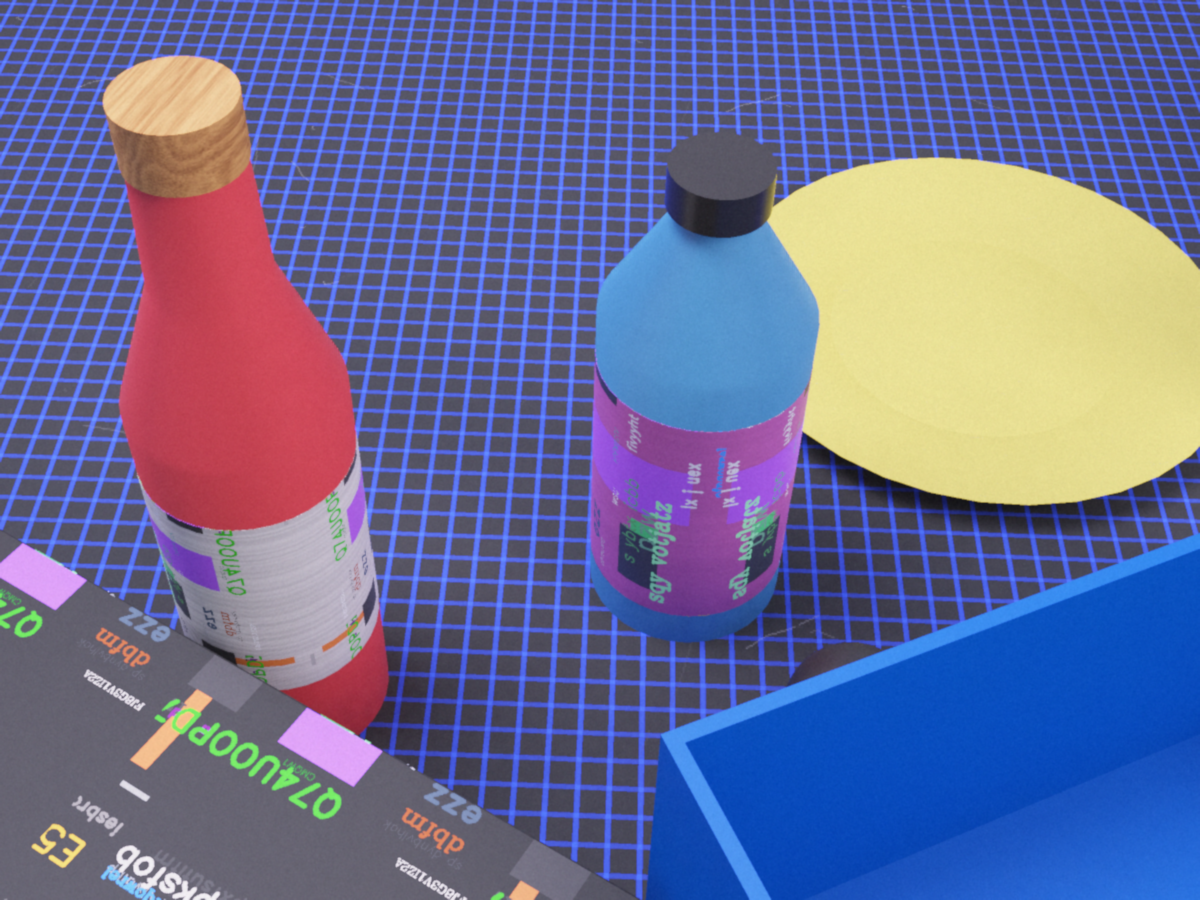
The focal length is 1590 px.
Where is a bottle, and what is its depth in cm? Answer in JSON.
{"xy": [240, 407], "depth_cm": 39.4}
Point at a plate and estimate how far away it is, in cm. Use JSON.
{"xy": [994, 331], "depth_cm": 63.8}
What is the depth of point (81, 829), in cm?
41.5
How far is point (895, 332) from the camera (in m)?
0.64
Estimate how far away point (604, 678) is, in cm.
52.7
